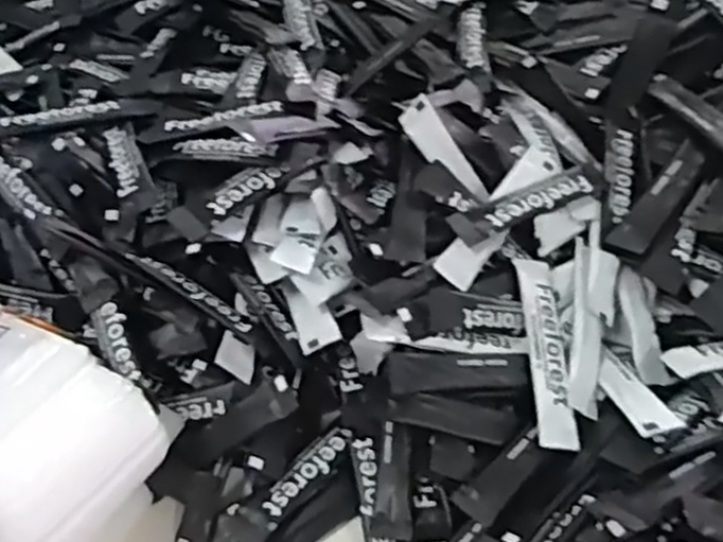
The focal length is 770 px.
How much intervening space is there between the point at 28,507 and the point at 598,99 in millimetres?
460

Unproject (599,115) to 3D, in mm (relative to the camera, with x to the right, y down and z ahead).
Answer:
(166, -108, 570)

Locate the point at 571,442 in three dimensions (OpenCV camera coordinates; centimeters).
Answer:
(11.9, 9.9, 44.6)

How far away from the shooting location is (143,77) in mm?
561

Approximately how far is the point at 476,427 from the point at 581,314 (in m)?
0.098

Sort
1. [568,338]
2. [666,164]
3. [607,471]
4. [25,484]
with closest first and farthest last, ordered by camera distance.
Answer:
[25,484], [607,471], [568,338], [666,164]

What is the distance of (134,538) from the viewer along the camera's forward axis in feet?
1.433

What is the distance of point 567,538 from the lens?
0.418m

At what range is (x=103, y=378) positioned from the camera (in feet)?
1.313

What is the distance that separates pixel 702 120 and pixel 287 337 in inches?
12.24

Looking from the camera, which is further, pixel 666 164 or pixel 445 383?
pixel 666 164

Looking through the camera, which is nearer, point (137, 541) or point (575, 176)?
point (137, 541)

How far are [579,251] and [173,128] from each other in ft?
0.915

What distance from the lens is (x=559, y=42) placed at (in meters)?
0.603

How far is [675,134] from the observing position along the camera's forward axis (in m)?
0.560

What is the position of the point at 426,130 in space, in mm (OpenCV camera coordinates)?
(40, -88, 503)

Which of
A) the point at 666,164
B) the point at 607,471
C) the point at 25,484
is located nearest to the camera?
the point at 25,484

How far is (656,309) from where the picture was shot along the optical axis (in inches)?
20.45

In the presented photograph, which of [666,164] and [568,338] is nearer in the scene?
[568,338]

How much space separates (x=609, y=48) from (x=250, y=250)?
0.310m

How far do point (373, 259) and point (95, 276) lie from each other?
17.3 cm

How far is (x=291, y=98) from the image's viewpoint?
20.17 inches

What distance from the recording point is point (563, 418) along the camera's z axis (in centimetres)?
44.9
